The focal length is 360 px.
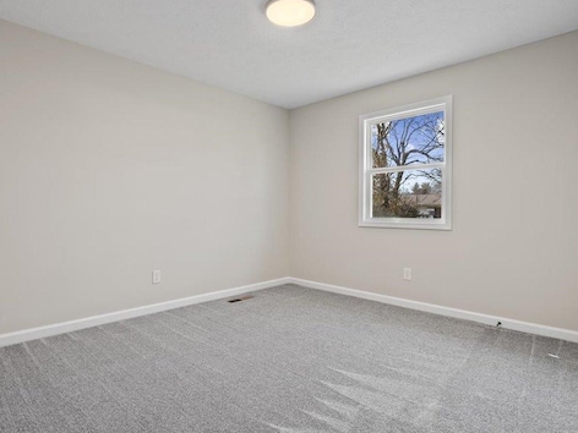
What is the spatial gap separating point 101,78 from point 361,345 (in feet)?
10.6

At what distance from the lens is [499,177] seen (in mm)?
3198

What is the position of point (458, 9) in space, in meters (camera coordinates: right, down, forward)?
(1.19, -1.46, 2.52)

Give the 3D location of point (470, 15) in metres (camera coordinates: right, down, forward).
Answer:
(1.32, -1.46, 2.60)

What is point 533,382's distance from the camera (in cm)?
217

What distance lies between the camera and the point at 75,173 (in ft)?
10.2

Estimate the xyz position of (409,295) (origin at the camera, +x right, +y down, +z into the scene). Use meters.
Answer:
(1.28, 0.84, 3.79)

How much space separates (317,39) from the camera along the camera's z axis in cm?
300

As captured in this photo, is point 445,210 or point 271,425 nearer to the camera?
point 271,425

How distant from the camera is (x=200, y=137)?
13.3 feet

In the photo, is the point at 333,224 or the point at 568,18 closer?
the point at 568,18

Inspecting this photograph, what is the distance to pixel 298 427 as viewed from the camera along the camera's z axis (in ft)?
5.65

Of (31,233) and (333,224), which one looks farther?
(333,224)

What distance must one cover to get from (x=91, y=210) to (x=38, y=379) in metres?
1.48

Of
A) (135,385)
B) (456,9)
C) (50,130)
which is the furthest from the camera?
(50,130)

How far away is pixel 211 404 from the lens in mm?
1935

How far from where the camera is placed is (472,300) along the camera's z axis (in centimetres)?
336

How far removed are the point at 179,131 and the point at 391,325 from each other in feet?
9.47

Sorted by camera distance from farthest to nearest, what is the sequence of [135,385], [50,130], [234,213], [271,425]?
1. [234,213]
2. [50,130]
3. [135,385]
4. [271,425]

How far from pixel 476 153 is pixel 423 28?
4.09 feet

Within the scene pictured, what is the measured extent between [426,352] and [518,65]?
8.30ft

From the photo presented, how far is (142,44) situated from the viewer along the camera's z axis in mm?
3134

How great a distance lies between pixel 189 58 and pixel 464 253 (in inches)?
126
